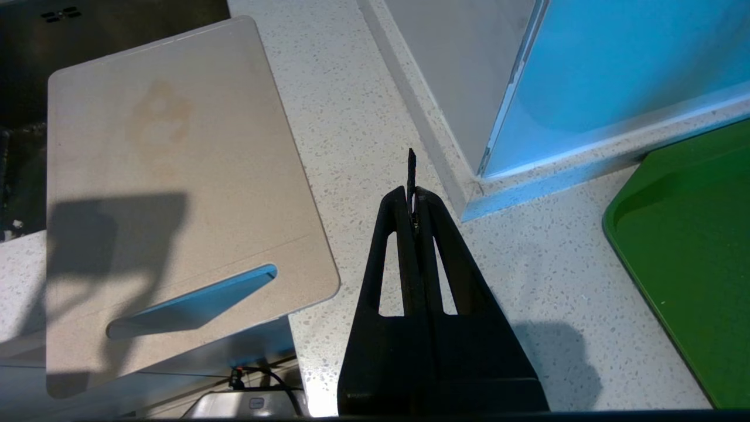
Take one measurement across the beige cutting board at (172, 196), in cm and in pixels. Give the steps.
True span ≈ 24.8 cm
Edge pixels: (47, 238), (298, 155)
Span in the image = sqrt((298 - 47)^2 + (238 - 155)^2) = 264 px
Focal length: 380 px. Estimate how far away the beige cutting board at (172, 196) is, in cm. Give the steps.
Distance from the camera = focal length * true span / span in the image = 380 * 24.8 / 264 = 35.7 cm
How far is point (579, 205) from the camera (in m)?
0.350
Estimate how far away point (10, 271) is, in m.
0.340
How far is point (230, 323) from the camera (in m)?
0.316
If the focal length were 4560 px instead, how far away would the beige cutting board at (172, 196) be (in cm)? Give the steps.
Distance from the camera = focal length * true span / span in the image = 4560 * 24.8 / 264 = 428.4 cm
